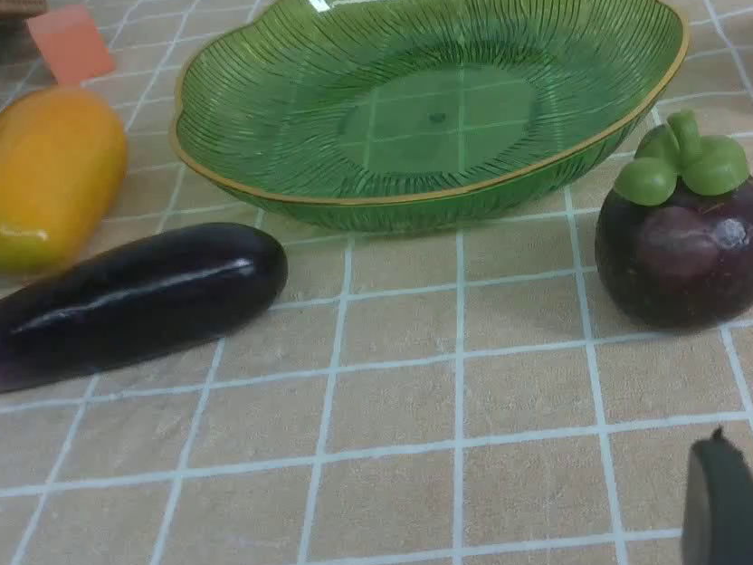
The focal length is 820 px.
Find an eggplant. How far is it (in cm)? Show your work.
Position in the image: (170, 290)
Edges: (71, 267), (101, 371)
Apparent size = sqrt((101 - 71)^2 + (371 - 267)^2) = 108 px
Real size ≈ 4.1 cm
Depth = focal length * real size / apparent size = 820 * 4.1 / 108 = 31.1 cm
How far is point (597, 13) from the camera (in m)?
0.439
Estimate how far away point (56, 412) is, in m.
0.313
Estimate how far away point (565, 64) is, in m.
0.443
